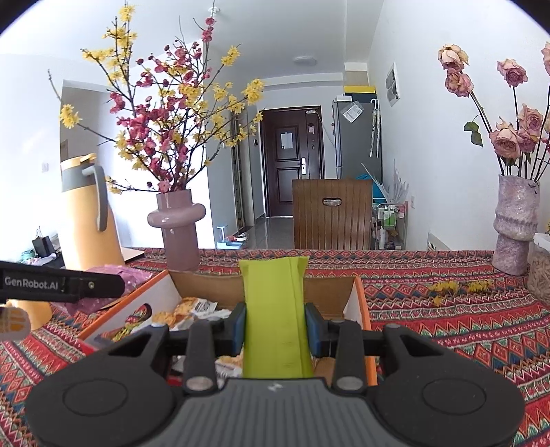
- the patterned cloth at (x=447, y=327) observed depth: 31.8 cm
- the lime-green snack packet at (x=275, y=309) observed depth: 12.3 cm
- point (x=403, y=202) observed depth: 198.9 cm
